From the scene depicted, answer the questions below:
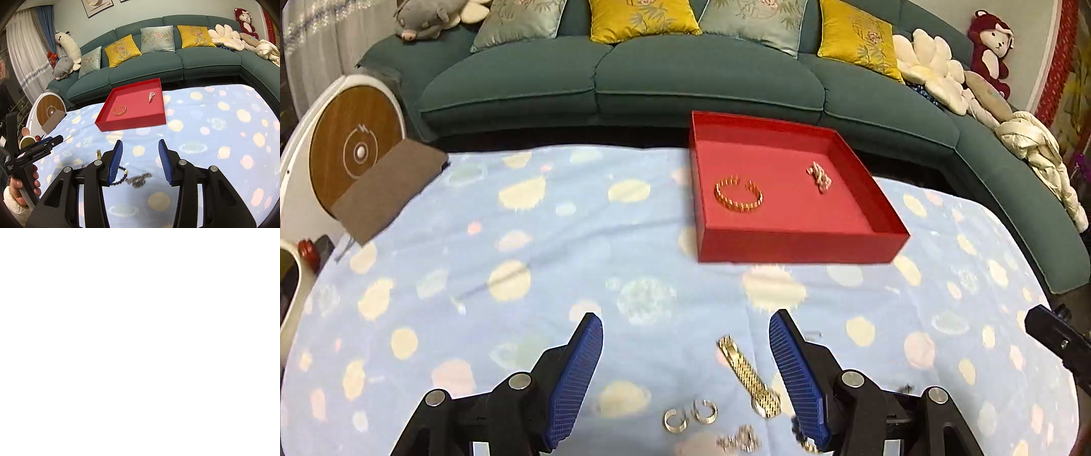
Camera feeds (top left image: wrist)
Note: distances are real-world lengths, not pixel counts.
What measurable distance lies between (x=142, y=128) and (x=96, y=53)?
1411 millimetres

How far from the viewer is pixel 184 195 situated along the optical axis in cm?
4.4

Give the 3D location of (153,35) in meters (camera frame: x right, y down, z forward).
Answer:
(0.153, -0.914, 1.021)

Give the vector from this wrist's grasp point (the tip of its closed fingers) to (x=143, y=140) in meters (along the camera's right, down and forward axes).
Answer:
(0.008, 0.040, 0.175)

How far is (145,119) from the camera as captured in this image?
1.031 ft

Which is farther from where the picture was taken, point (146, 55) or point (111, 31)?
point (111, 31)

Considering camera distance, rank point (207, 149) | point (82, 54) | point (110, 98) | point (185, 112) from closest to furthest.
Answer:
point (207, 149) < point (185, 112) < point (110, 98) < point (82, 54)

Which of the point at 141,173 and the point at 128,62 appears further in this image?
the point at 128,62

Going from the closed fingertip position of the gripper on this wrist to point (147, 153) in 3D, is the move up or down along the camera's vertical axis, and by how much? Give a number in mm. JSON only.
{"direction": "down", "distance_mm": 66}

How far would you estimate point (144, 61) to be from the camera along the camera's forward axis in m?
0.950

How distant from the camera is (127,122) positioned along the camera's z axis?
0.331 meters

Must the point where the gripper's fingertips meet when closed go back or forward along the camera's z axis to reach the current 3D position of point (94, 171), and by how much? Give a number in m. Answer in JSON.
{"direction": "back", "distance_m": 0.065}

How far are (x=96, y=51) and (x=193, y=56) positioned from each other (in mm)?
1245

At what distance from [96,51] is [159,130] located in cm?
147.5

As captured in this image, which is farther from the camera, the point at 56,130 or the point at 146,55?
the point at 146,55

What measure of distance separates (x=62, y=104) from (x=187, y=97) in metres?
1.445

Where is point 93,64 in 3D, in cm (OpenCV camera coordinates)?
(-62.4, -65.5, 124.3)

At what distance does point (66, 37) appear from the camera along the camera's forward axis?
4.028ft

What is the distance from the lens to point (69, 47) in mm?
1345

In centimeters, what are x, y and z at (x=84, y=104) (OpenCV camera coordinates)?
(-85.8, -14.7, 150.7)

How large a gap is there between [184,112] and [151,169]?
207mm

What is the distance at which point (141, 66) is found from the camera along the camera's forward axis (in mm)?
914

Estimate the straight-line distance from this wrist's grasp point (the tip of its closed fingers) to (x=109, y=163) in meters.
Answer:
0.058

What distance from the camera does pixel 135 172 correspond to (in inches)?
9.35

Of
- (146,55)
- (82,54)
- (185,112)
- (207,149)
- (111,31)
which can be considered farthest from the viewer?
(82,54)

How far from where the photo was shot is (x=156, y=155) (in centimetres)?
25.8

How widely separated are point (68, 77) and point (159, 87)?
55.15 inches
